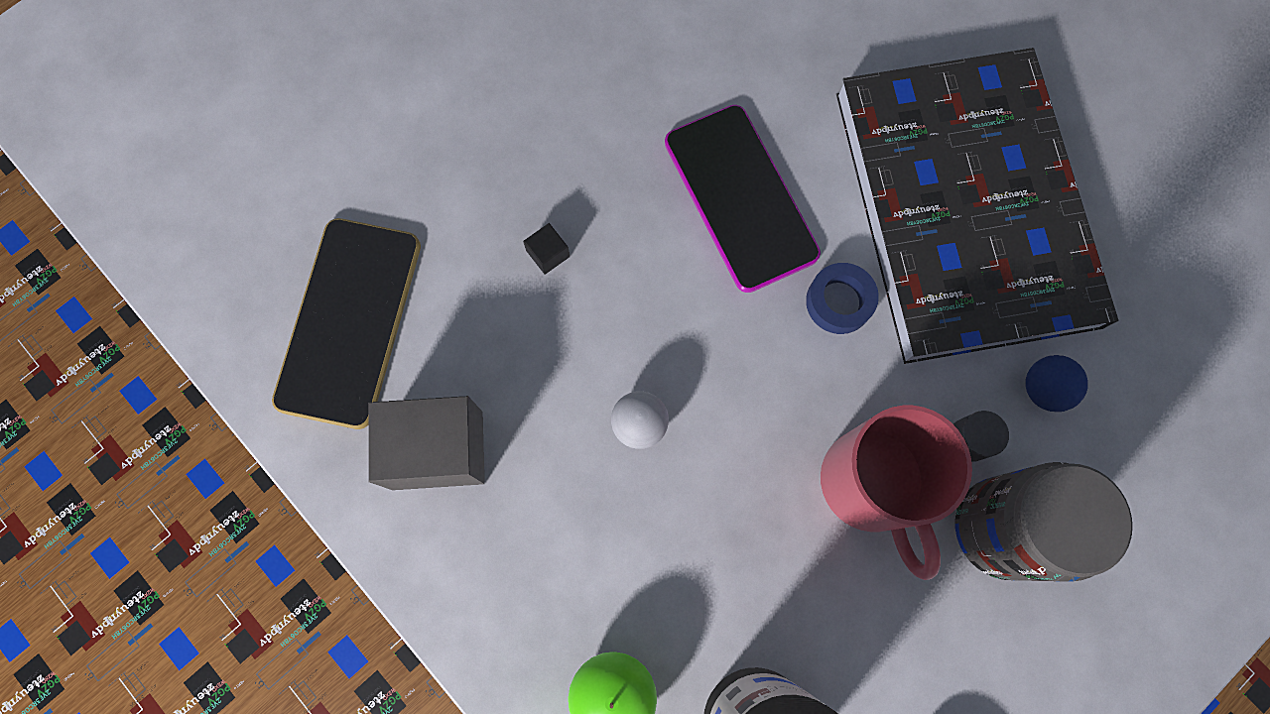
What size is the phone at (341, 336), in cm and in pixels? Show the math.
Actual span ≈ 15.9 cm
Opposite edges: (318, 420), (374, 225)
Span in pixels = √((374 - 318)² + (420 - 225)²) = 203 px
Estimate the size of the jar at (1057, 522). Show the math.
Actual span ≈ 12.1 cm
Opposite edges: (955, 522), (1131, 522)
Span in pixels = 1131 - 955 = 176 px
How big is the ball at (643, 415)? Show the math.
Actual span ≈ 4.1 cm
Opposite edges: (619, 440), (659, 400)
Span in pixels = √((659 - 619)² + (440 - 400)²) = 57 px
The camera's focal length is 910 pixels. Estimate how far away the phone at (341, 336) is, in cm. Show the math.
Depth = focal length × actual span / span in pixels = 910 × 15.9 / 203 = 71.3 cm
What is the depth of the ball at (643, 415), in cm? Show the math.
Depth = focal length × actual span / span in pixels = 910 × 4.1 / 57 = 65.5 cm
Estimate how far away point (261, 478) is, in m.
1.364
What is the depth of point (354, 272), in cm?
71.7
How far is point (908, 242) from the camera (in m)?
0.707
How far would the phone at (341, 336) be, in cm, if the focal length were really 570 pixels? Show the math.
Depth = focal length × actual span / span in pixels = 570 × 15.9 / 203 = 44.6 cm
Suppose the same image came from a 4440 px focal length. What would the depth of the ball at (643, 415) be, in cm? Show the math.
Depth = focal length × actual span / span in pixels = 4440 × 4.1 / 57 = 319.4 cm
